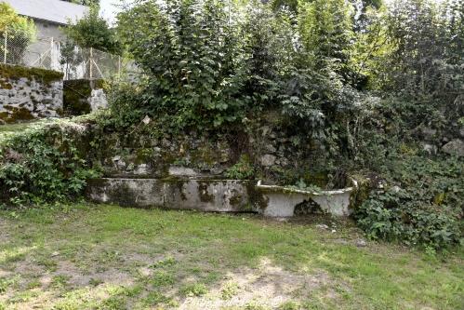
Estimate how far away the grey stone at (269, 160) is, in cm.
645.7
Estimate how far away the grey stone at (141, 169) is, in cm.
639.5
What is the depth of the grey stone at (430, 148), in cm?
715.6
